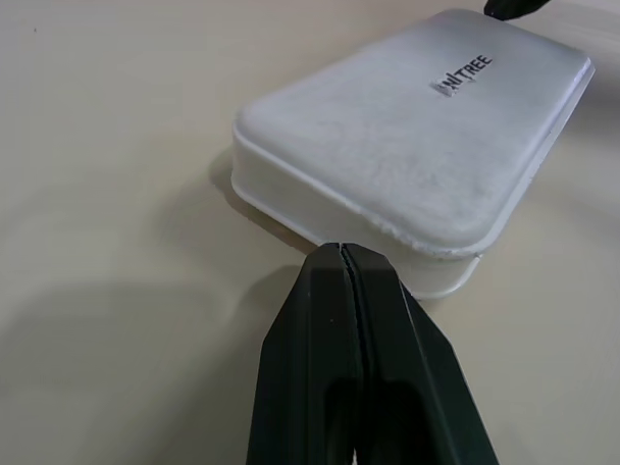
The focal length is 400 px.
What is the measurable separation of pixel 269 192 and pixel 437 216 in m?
0.047

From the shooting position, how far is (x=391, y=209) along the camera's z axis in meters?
0.097

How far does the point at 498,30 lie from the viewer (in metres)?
0.188

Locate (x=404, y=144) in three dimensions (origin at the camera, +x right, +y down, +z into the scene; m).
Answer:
(0.027, -0.025, 0.114)

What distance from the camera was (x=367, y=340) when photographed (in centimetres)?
6.2

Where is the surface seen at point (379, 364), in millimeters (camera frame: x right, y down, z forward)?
(10, 19, 58)

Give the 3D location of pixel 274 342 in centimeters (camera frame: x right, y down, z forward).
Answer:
(-0.6, 1.8, 6.6)

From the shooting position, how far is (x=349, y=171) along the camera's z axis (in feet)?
0.337

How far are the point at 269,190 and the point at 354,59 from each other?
0.219 ft

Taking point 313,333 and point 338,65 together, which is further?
point 338,65

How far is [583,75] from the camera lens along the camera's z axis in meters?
0.174

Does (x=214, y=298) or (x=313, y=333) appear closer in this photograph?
(x=313, y=333)

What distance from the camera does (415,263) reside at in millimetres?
99

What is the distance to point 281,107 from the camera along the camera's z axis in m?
0.117

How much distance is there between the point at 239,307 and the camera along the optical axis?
0.107 meters

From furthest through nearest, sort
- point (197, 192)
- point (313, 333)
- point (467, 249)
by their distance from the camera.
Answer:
point (197, 192) > point (467, 249) > point (313, 333)

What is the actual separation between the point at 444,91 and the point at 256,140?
0.073 metres

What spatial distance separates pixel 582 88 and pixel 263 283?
0.544ft

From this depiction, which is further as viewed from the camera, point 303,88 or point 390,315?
point 303,88

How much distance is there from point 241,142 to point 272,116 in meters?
0.011

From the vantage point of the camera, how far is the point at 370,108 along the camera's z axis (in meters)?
0.124

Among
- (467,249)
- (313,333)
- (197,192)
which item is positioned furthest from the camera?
(197,192)

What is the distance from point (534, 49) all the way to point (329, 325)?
0.182 metres
